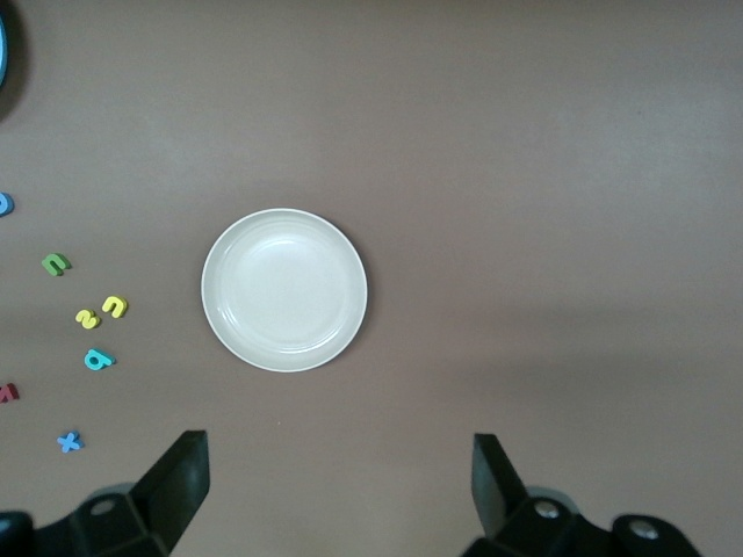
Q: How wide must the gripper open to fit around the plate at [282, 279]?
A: about 19.7 centimeters
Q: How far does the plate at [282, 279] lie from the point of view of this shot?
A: about 55.4 centimeters
